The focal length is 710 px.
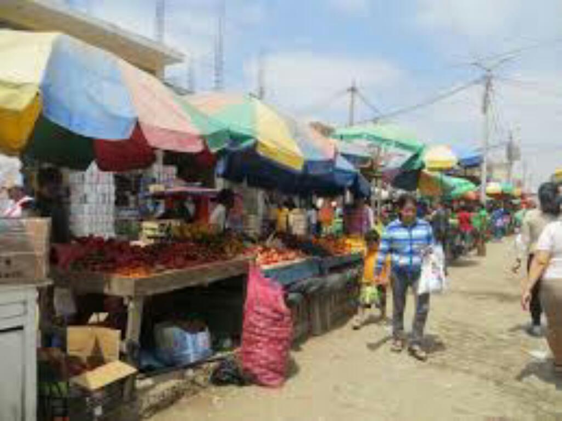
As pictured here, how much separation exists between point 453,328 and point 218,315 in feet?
13.5

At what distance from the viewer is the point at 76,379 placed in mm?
5343

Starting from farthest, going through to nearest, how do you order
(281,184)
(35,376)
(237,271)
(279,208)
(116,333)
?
(279,208) > (281,184) > (237,271) > (116,333) > (35,376)

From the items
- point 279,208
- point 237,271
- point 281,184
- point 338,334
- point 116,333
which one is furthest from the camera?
point 279,208

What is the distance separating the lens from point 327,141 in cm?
1089

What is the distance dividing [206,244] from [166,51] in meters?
9.91

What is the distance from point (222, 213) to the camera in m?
13.4

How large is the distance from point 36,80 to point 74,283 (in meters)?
2.13

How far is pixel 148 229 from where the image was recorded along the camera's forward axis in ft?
45.3

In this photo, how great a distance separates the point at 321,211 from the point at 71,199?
7.52 m

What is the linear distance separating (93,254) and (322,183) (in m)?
7.73

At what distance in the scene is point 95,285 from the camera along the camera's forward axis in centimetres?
638

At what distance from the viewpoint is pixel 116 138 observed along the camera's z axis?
219 inches

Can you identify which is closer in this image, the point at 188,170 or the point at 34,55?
the point at 34,55

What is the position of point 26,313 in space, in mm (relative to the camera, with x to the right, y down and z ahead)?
(-1636, 659, 4554)

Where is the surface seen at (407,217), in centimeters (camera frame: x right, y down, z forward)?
(152, 8, 856)

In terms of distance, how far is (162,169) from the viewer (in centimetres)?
1880

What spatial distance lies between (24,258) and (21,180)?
8534mm

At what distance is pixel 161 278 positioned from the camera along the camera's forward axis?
260 inches

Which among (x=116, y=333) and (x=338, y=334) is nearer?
(x=116, y=333)

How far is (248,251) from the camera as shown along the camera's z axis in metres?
8.81

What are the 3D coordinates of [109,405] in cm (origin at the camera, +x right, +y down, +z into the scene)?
(-134, 153, 554)
